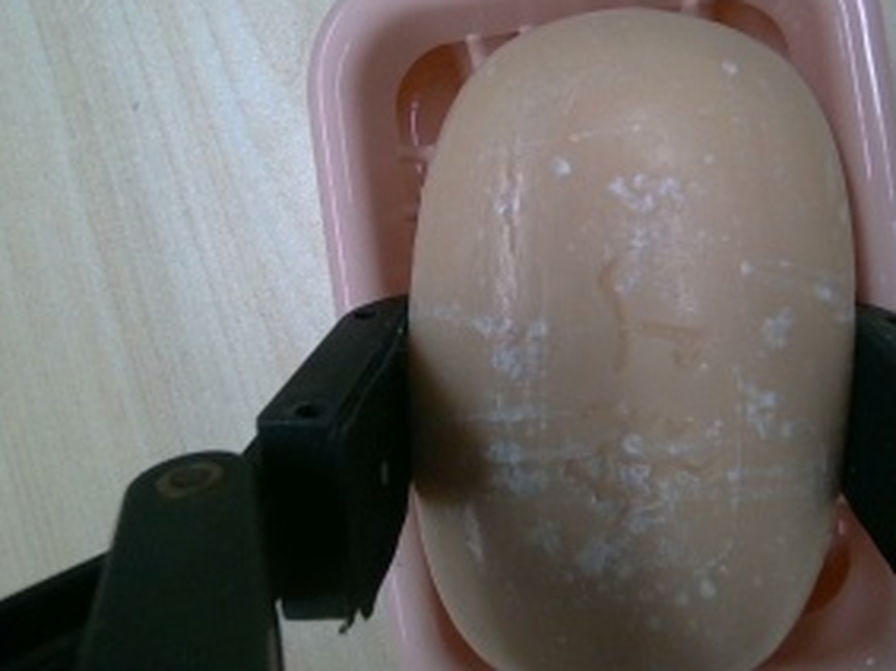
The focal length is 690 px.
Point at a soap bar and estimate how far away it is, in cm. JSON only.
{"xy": [631, 286], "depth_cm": 6.8}
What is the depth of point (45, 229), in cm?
14.1
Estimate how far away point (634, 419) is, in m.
0.068
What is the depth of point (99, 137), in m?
0.139
